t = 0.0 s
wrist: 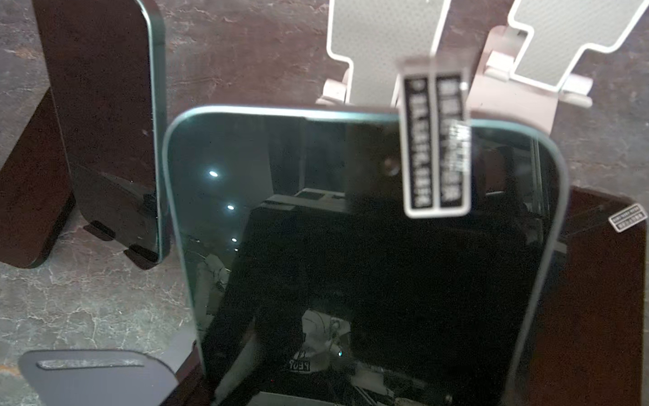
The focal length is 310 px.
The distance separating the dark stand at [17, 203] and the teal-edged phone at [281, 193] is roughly 12 inches.
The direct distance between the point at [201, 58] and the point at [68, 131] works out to 6 inches.
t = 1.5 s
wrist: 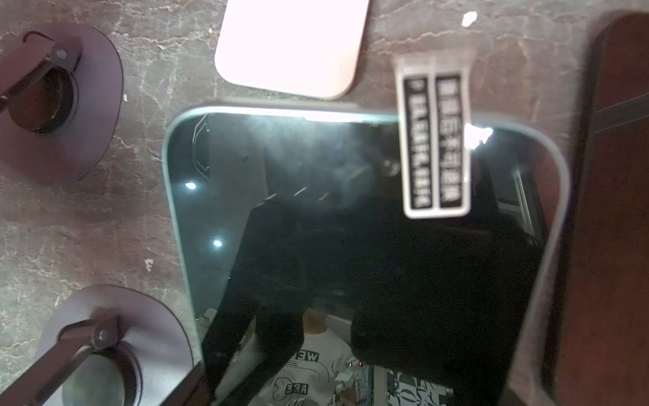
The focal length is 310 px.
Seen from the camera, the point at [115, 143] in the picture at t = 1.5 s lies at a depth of 6 inches.
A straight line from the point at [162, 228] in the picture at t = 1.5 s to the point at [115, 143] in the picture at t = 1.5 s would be 2 inches long.
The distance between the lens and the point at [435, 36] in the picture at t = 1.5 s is 5 inches.
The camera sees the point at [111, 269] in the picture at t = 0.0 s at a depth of 9 inches.
